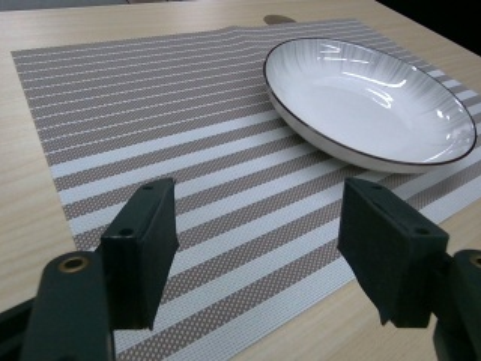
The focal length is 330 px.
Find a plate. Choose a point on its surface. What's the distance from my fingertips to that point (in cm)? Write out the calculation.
Where the fingertips would meet: at (262, 202), depth ≈ 11.4 cm
Plate: at (359, 101), depth ≈ 32.3 cm
Ahead = object depth - fingertip depth = 32.3 - 11.4 = 20.9 cm
Right of the fingertips ≈ 11.5 cm
Down from the fingertips ≈ -8.6 cm
Distance = sqrt(ahead^2 + right^2 + down^2) = sqrt(20.9^2 + 11.5^2 + (-8.6)^2) = 25.4 cm
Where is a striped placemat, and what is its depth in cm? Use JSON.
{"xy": [151, 109], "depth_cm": 26.5}
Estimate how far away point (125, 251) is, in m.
0.07
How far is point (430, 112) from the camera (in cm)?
30.3
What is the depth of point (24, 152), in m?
0.21
